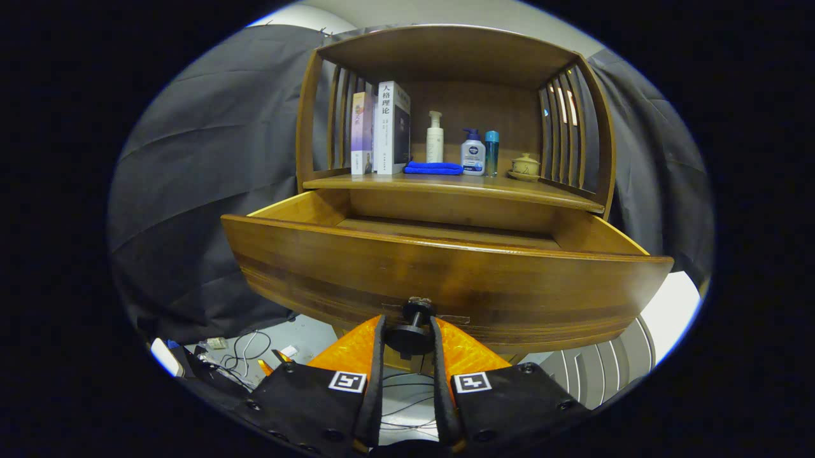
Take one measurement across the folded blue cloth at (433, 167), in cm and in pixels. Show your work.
True size ≈ 13.6 cm
Endpoints: (404, 167), (463, 169)
Size in the image = √((463 − 404)² + (169 − 167)²) = 59 px
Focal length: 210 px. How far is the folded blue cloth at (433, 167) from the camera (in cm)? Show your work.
Depth = focal length × true size ÷ size in the image = 210 × 13.6 ÷ 59 = 48.4 cm
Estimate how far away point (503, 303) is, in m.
0.139
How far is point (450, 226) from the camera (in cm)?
44.6
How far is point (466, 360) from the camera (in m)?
0.083
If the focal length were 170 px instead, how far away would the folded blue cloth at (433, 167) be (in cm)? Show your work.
Depth = focal length × true size ÷ size in the image = 170 × 13.6 ÷ 59 = 39.2 cm
